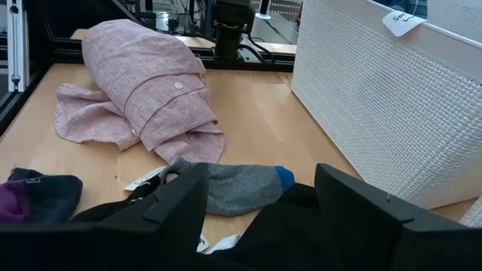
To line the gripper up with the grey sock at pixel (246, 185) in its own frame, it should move 0.2 in left and 4.4 in down.
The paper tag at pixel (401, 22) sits 10.2 in from the gripper's fingertips.
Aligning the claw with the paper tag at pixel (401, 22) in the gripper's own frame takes 6.2 in right and 3.1 in up.
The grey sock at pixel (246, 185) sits 8.0 in from the gripper's fingertips.
